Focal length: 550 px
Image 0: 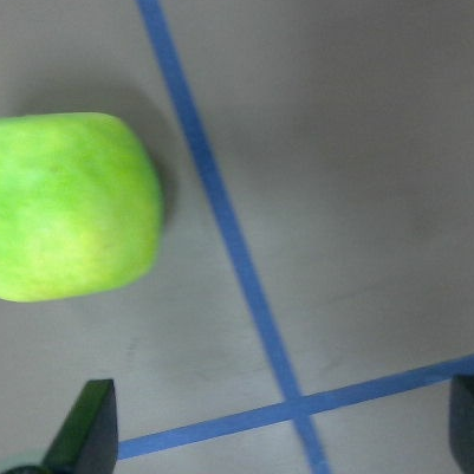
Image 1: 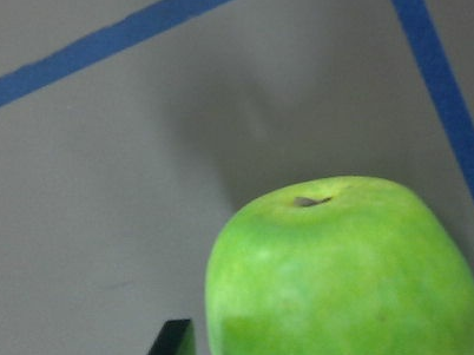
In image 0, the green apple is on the left.
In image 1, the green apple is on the right.
